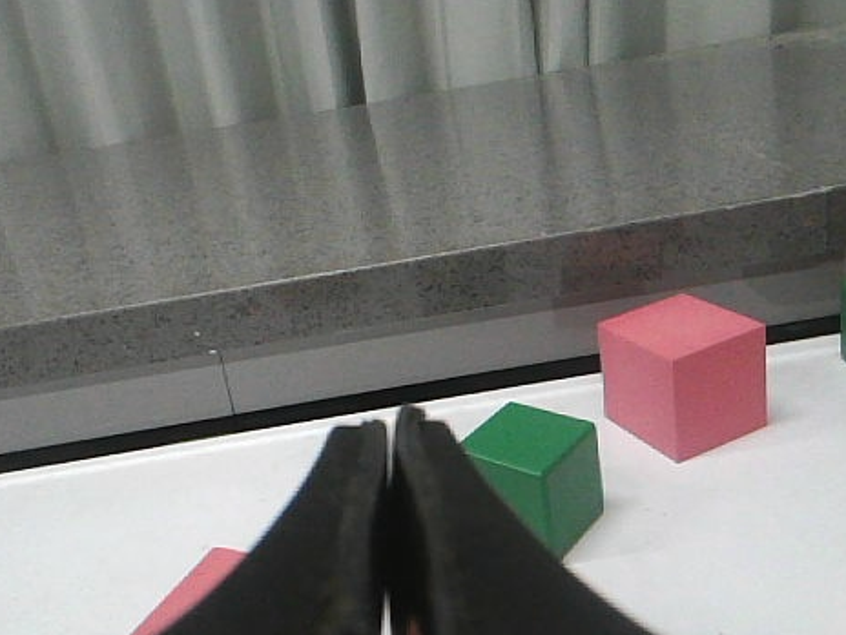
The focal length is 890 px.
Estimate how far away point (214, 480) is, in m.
0.52
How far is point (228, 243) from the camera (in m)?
0.62
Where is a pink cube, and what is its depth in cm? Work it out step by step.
Position in the image: (684, 360)
Edges: (604, 384), (764, 368)
Size in pixels = sqrt((764 - 604)**2 + (384 - 368)**2) = 161 px
Actual size ~ 8.2 cm
Distance = focal length * actual size / size in pixels = 890 * 8.2 / 161 = 45.3 cm
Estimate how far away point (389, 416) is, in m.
0.56
